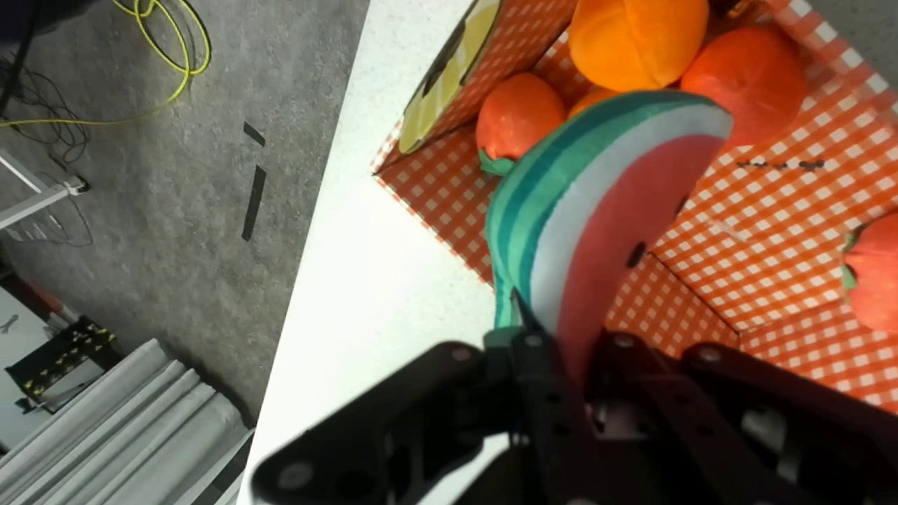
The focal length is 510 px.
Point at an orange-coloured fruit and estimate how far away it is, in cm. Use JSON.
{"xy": [638, 43], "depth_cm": 21.7}
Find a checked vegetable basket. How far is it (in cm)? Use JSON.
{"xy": [793, 217], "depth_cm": 27.4}
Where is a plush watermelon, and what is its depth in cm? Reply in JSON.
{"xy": [596, 203], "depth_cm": 11.8}
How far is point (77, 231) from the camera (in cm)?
333.8
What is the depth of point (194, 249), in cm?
273.1
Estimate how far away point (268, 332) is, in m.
2.930
